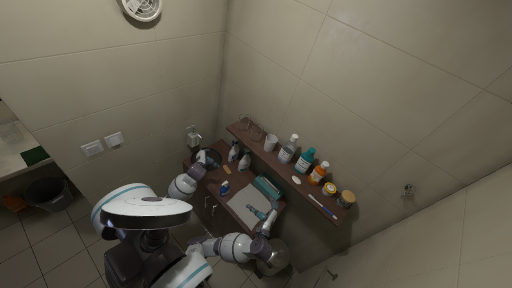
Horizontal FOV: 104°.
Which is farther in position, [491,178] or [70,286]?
[70,286]

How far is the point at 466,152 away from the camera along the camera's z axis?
73.6cm

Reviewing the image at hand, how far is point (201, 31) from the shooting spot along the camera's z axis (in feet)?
3.787

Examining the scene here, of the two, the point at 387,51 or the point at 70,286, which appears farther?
the point at 70,286

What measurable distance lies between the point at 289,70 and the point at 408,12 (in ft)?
1.727

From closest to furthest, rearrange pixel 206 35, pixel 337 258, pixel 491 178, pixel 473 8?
pixel 473 8 < pixel 491 178 < pixel 206 35 < pixel 337 258

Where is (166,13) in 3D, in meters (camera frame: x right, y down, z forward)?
(-0.424, -0.618, 0.961)

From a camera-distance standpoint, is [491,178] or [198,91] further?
[198,91]

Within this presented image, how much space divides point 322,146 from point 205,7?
38.94 inches

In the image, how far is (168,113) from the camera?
1360 millimetres

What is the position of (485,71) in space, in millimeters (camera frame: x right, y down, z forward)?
(701, -221, 620)

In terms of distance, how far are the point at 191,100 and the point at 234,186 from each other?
72.0 centimetres

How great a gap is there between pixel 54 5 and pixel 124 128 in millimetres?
632

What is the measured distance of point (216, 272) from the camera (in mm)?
1912

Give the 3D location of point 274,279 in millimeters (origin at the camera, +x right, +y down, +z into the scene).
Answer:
(180, 1319, 1975)

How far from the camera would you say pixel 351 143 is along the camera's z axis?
102.8 cm

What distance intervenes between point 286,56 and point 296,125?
1.281 ft

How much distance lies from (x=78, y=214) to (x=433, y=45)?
2857mm

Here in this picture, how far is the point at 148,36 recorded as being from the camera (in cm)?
96.7

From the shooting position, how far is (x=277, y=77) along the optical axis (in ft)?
3.800

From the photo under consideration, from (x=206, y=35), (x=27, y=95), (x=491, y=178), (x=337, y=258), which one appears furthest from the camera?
(x=337, y=258)

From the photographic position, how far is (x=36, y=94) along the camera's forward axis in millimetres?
802

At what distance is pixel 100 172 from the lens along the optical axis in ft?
4.135
